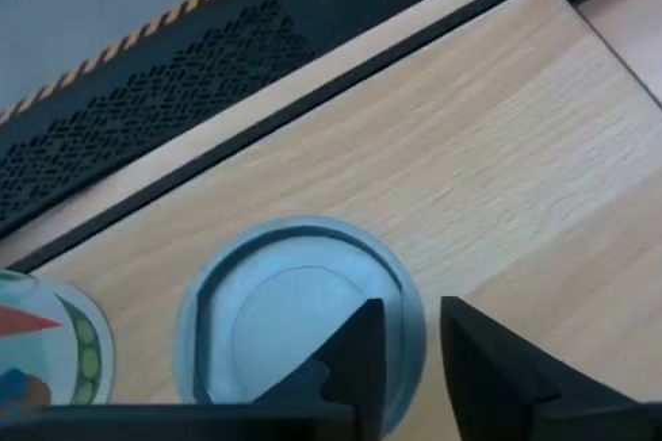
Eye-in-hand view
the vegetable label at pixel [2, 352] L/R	left
